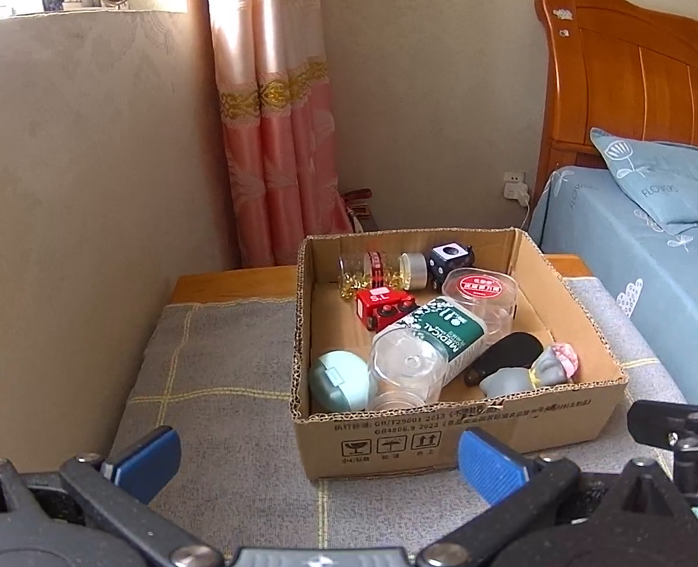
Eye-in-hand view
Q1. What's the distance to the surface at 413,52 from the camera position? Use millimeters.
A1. approximately 1209mm

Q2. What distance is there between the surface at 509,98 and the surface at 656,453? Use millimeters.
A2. approximately 1286mm

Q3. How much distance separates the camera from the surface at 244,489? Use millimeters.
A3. approximately 285mm

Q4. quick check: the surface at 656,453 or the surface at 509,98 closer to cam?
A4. the surface at 656,453

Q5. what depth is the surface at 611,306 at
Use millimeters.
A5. approximately 463mm

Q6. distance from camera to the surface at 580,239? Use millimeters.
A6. approximately 1066mm

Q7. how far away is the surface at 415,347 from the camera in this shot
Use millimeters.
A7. approximately 325mm

